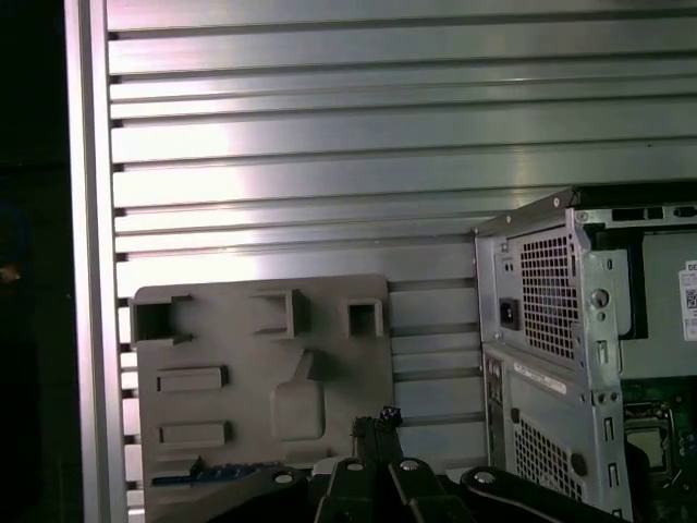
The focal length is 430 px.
**Taking depth into account, what's the distance between pixel (388, 130) and pixel (491, 436) (mm)? Tell me briefly.**
Around 280 mm, point to point.

**Depth comparison between pixel (547, 203) and the slatted counter at (328, 143): which is farther? Tell me briefly.**
Farther: the slatted counter at (328, 143)

**Between pixel (547, 203) and the slatted counter at (328, 143), what's the distance (mm)? Answer in a sentence.**
I get 206 mm.

**i need the depth for pixel (491, 436)
Give it in mm. Tell me briefly.**
Around 362 mm.

**How far away does pixel (331, 360) sit from the point where this was shot (mm)? Answer in a sentence.**
Pixel (331, 360) sits about 372 mm away.

